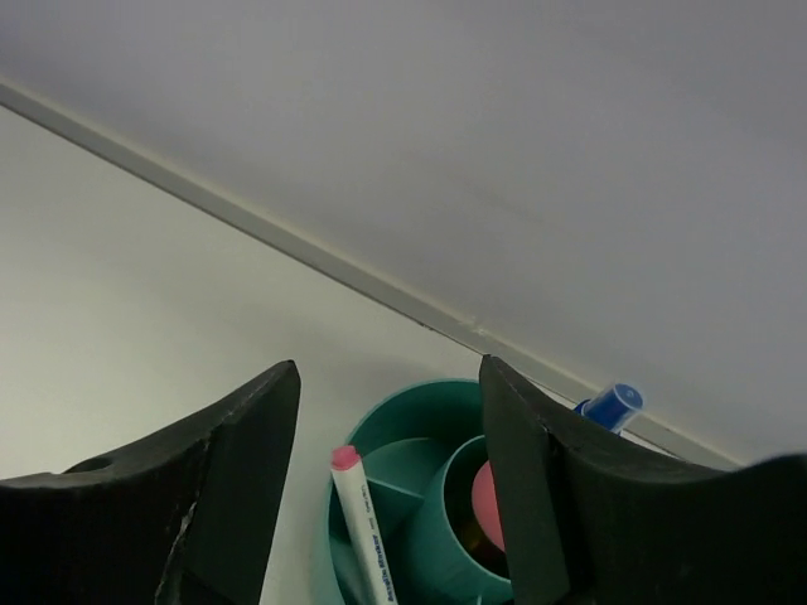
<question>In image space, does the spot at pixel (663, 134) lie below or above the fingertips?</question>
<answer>In the photo, the spot at pixel (663, 134) is above the fingertips.</answer>
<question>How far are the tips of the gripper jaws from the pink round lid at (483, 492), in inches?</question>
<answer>The fingertips are 3 in from the pink round lid at (483, 492).</answer>
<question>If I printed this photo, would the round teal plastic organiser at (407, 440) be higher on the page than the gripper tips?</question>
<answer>No.</answer>
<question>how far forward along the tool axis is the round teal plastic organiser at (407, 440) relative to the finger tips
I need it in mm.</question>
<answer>The round teal plastic organiser at (407, 440) is 48 mm ahead.</answer>
